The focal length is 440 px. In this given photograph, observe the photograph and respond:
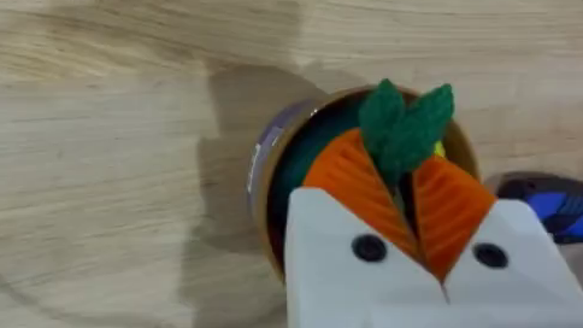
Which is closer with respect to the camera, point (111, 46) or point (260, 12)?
point (111, 46)

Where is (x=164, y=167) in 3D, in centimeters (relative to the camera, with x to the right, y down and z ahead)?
(-9.0, 0.2, 30.7)

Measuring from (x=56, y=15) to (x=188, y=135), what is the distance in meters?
0.114

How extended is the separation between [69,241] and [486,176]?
0.338m

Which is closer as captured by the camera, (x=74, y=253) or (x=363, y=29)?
(x=74, y=253)

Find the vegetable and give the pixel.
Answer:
[404, 163]

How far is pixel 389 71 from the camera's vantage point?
34.9 cm

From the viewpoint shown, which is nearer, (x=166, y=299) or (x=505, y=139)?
(x=166, y=299)

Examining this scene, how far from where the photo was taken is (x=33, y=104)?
27.7 centimetres

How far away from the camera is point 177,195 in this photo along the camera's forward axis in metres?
0.313

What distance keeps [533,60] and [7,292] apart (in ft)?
1.468

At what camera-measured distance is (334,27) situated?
1.087ft

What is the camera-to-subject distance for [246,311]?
339mm

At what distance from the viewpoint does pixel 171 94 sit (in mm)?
302

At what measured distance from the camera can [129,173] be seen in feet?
0.987

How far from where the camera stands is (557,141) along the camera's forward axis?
407 millimetres

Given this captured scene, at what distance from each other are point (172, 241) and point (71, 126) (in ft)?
0.347

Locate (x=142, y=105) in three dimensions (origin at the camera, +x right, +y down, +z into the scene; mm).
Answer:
(-103, -40, 298)
